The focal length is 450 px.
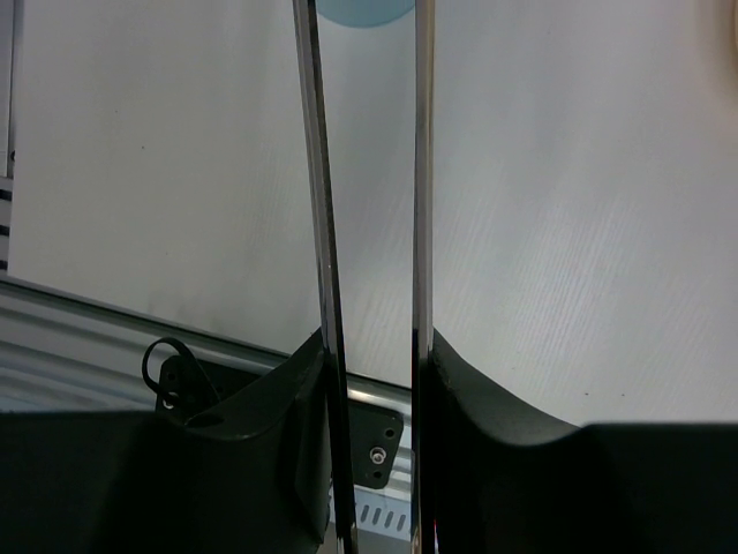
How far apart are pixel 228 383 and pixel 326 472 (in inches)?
10.87

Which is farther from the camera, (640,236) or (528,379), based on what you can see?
(528,379)

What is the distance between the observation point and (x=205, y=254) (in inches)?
13.49

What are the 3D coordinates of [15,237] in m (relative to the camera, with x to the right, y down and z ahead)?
(-0.281, -0.032, 0.348)

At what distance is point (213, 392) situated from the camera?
36.4 cm

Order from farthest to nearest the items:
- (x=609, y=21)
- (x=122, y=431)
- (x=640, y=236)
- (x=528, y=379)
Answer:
(x=528, y=379) > (x=640, y=236) > (x=609, y=21) > (x=122, y=431)

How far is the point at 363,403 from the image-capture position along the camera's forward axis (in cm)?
36.3

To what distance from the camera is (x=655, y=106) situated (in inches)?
11.80

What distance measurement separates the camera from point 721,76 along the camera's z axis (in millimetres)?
293

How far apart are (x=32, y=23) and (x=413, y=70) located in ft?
0.872

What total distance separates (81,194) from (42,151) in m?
0.040

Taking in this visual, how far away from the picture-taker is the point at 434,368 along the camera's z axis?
105 millimetres

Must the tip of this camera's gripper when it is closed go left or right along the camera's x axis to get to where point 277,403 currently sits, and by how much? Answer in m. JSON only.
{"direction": "left", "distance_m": 0.019}

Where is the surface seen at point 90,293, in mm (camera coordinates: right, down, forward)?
(-227, 13, 356)

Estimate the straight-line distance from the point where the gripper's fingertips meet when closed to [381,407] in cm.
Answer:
23.1

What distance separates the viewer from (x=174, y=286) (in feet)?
1.149

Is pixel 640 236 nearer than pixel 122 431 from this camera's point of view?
No

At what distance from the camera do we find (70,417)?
0.035 m

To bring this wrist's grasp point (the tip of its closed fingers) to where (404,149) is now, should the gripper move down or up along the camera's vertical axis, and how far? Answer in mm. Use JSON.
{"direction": "up", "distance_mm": 109}

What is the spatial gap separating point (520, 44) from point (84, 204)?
335mm

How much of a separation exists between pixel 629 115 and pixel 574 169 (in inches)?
1.89

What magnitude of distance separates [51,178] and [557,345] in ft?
1.327

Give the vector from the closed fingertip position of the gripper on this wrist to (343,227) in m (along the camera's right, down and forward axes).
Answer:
(-0.024, -0.056, 0.183)

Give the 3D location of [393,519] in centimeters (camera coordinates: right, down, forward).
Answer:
(1.6, 20.8, 38.4)

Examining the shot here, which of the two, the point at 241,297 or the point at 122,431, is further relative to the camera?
the point at 241,297

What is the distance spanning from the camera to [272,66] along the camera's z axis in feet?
1.008

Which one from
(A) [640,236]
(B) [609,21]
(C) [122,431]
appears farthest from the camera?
(A) [640,236]
